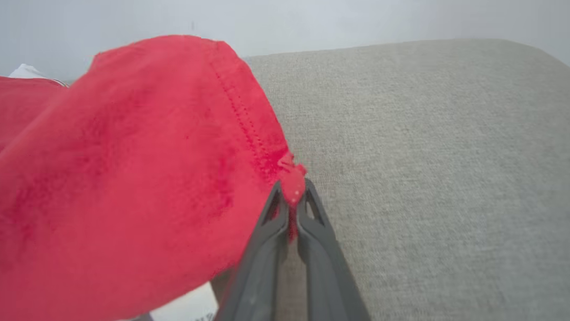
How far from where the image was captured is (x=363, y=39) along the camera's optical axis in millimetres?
465

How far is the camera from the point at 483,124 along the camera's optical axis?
17.8 cm

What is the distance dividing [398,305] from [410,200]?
0.189ft

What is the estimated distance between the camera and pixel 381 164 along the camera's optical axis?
0.523ft

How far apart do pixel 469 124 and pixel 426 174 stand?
0.220 feet

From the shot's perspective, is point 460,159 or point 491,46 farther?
point 491,46

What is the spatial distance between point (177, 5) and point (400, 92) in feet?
1.34

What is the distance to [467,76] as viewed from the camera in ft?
0.77

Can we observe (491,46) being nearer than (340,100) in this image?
No

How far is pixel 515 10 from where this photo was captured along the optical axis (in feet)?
1.36

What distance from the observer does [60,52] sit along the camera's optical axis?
50.6 cm

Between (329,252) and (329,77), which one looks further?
(329,77)

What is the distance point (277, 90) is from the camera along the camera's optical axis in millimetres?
244

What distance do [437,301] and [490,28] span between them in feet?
1.76

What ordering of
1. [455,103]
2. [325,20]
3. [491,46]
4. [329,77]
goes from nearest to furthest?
[455,103] → [329,77] → [491,46] → [325,20]

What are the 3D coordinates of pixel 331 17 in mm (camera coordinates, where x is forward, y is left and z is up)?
(446, -79, 241)

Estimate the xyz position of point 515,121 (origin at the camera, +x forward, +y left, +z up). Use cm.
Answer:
(17.9, -17.2, 3.0)

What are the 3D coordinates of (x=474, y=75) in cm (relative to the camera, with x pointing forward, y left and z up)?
(23.5, -18.0, 8.1)

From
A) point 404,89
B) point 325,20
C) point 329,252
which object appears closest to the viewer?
point 329,252

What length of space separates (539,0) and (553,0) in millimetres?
24

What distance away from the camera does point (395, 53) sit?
11.46 inches

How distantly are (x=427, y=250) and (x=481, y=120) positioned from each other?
125 mm

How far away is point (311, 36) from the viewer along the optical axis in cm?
46.7
